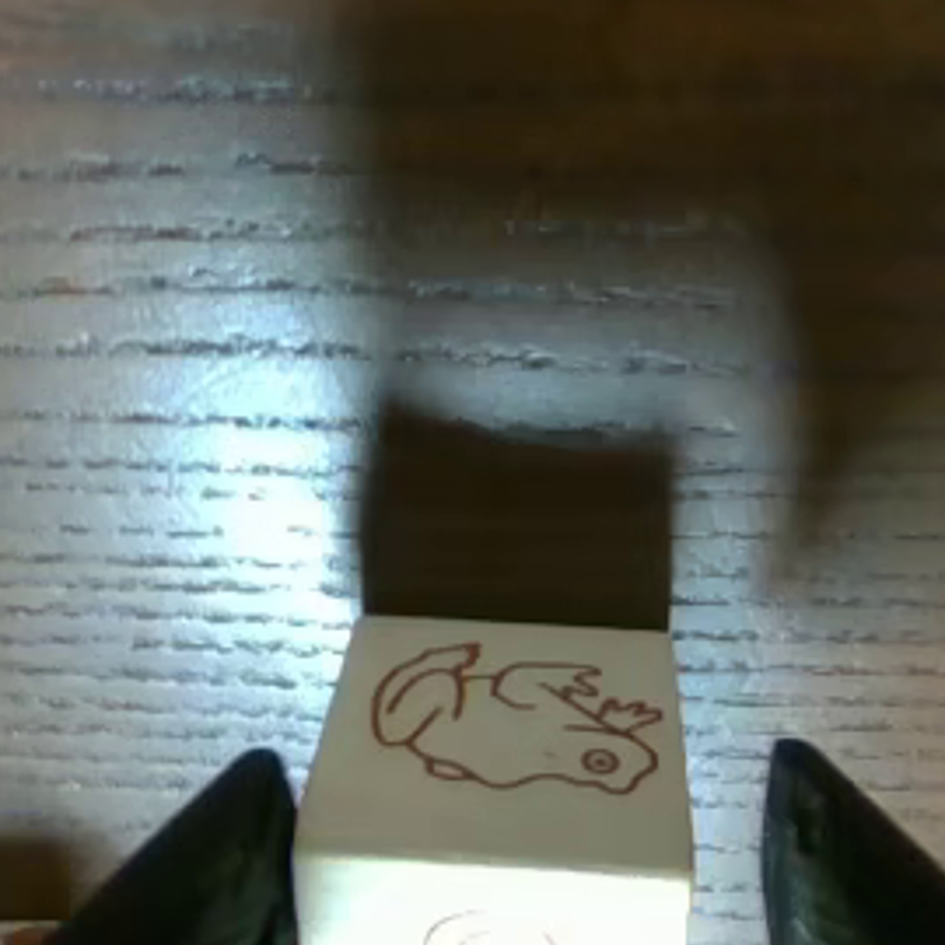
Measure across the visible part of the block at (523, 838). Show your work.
Physical span ≈ 3.0 cm
Opposite edges: (299, 838), (691, 838)
Span in the image = 691 - 299 = 392 px
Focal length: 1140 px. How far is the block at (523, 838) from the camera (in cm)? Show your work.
Depth = focal length * physical span / span in the image = 1140 * 3.0 / 392 = 8.7 cm
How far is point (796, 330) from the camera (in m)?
0.096
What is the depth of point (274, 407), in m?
0.102
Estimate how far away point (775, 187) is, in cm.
9.1
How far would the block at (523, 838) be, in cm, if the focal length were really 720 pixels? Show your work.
Depth = focal length * physical span / span in the image = 720 * 3.0 / 392 = 5.5 cm
